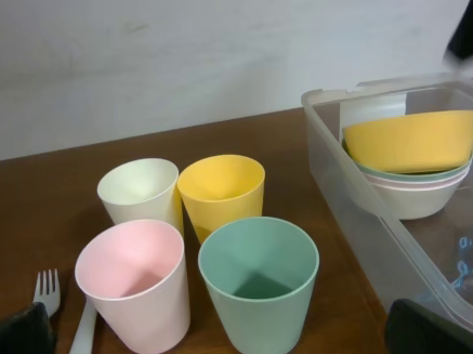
Query: With the yellow cup at pixel (223, 179) as the fixed target, is the pink cup at pixel (131, 261) moved down or up in the image?
Result: up
Query: Tell me which is closer to the gripper's fingertips, the round yellow bowl at pixel (418, 142) or the teal cup at pixel (259, 252).
Result: teal cup
Query: Say left or right: where is the pink cup at pixel (131, 261) relative to the gripper in the picture?
Result: left
Query: From the camera's view, to reach the pink cup at pixel (131, 261), which way must the yellow cup at pixel (223, 179) travel horizontally?
Result: left
